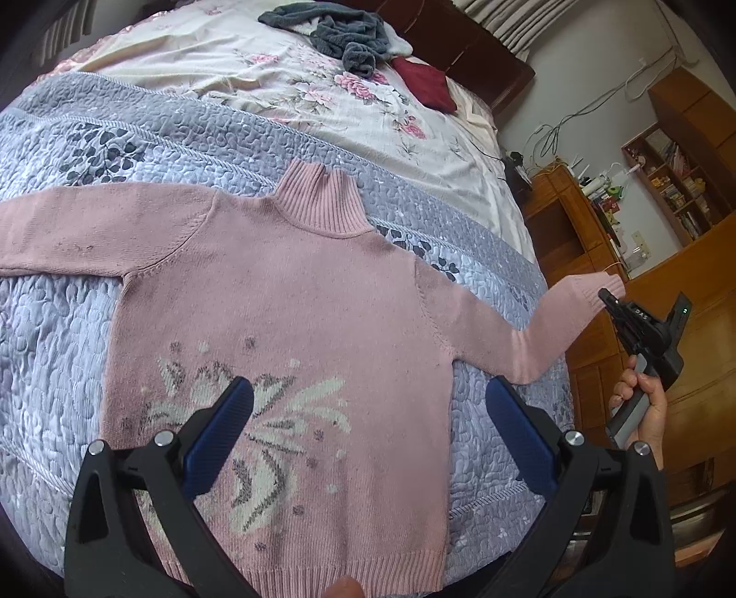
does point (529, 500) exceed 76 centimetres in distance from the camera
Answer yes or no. no
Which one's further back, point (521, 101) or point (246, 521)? point (521, 101)
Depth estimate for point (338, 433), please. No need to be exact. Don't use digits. twenty-nine centimetres
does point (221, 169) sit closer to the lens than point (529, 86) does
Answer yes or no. yes
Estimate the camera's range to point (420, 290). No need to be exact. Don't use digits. forty-six centimetres
